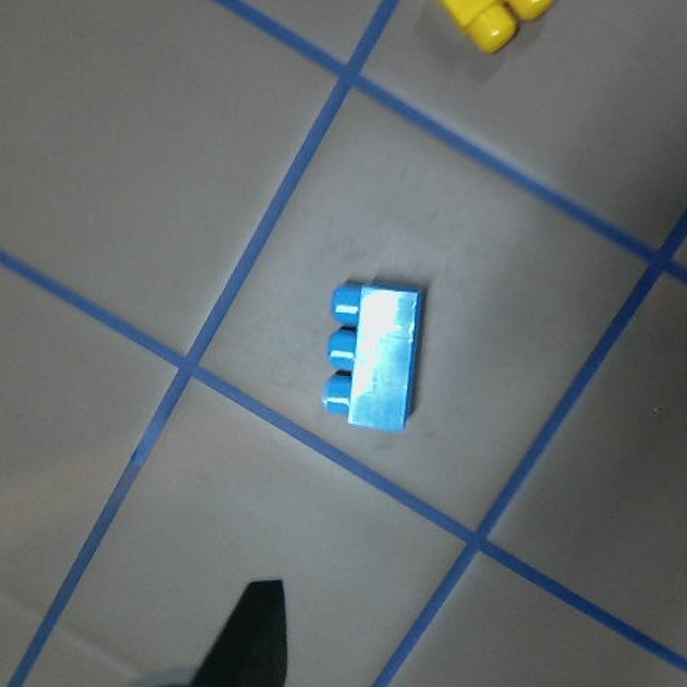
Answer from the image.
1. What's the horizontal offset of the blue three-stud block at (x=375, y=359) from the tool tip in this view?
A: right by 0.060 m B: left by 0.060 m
B
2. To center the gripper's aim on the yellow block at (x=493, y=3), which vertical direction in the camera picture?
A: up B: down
A
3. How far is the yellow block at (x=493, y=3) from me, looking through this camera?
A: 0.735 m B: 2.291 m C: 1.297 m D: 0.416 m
D
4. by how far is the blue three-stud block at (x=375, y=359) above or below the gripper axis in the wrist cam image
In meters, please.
up by 0.012 m
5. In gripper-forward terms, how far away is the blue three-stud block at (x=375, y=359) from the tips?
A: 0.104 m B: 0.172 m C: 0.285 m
C
